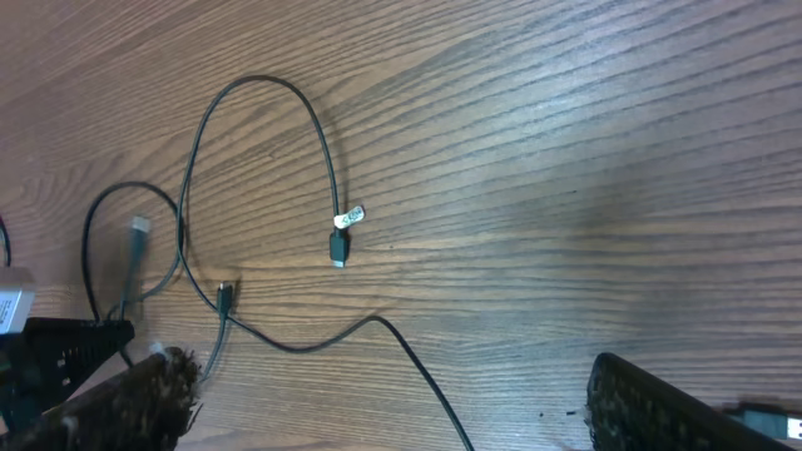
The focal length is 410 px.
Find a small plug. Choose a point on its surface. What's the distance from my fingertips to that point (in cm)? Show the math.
Where the fingertips would meet: pixel (396, 372), depth ≈ 9.5 cm
Small plug: pixel (338, 239), depth ≈ 29.7 cm
Ahead = object depth − fingertip depth = 29.7 − 9.5 = 20.2 cm
Right of the fingertips ≈ -4.2 cm
Down from the fingertips ≈ -2.3 cm
Straight-line distance = √(ahead² + right² + down²) = √(20.2² + (-4.2)² + (-2.3)²) = 20.8 cm
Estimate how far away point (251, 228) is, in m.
0.339
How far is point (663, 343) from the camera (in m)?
0.232
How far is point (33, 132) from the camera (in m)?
0.438
